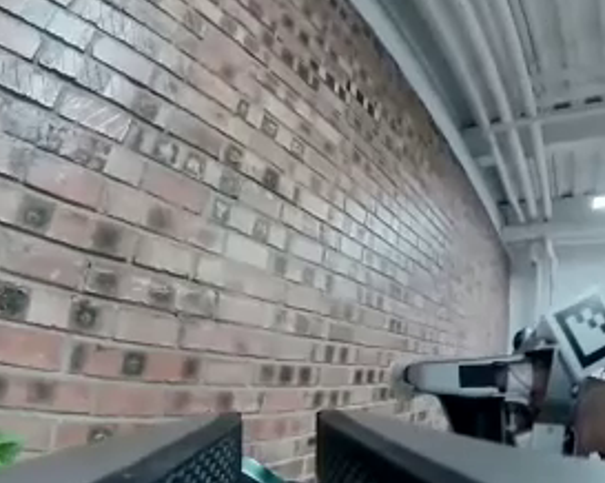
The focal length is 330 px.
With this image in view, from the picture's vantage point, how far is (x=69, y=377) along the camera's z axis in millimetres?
399

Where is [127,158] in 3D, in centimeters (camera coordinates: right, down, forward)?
(-28.5, -13.8, 49.4)

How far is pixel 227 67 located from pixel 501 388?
0.73 metres

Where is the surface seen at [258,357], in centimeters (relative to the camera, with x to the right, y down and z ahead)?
(-9.1, 24.5, 67.6)

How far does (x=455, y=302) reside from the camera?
5.747ft

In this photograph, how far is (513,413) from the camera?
26.0 centimetres

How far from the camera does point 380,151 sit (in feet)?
3.86

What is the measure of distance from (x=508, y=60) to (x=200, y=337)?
2085 mm

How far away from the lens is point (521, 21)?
1586mm

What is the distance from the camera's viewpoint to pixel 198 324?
575mm

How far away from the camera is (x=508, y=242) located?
313.5 centimetres

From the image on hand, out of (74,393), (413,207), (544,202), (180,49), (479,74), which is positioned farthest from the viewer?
(544,202)

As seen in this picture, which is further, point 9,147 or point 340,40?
point 340,40

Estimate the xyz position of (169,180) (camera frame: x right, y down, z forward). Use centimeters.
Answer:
(-23.2, -10.8, 55.2)

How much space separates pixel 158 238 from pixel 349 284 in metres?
0.58

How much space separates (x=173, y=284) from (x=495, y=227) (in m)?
3.03

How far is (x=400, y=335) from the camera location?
119.6cm

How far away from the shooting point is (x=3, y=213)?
1.144 feet

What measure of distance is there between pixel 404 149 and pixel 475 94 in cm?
73.2

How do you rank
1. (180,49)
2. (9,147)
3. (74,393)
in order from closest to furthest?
(9,147) < (74,393) < (180,49)

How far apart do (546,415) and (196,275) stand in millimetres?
534

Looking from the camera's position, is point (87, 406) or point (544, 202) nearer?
point (87, 406)
